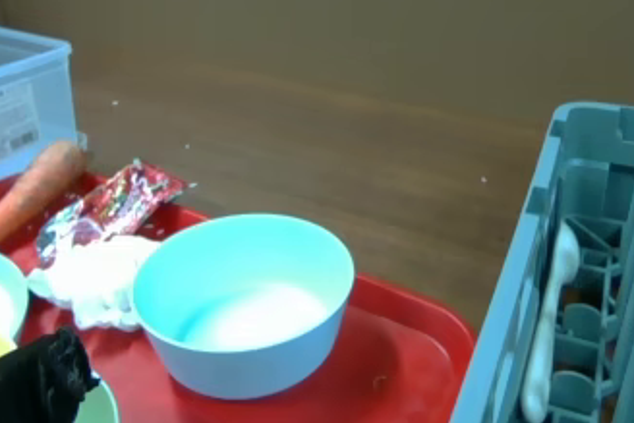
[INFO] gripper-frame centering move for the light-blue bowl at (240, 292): 85 mm left, 178 mm down.
